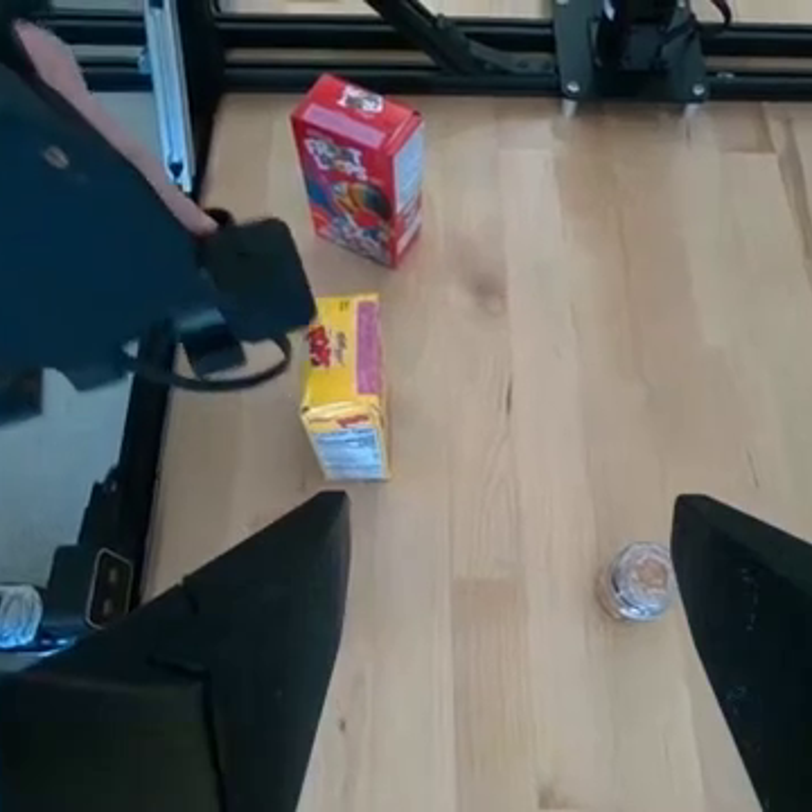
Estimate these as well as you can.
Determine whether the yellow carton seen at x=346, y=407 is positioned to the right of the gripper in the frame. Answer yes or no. no
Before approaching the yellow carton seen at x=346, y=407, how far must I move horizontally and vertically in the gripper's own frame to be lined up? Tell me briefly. It's 6.4 centimetres left and 7.9 centimetres down.
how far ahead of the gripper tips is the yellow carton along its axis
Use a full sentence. Along where the gripper points, the separation between its tips and the yellow carton is 25.5 centimetres.
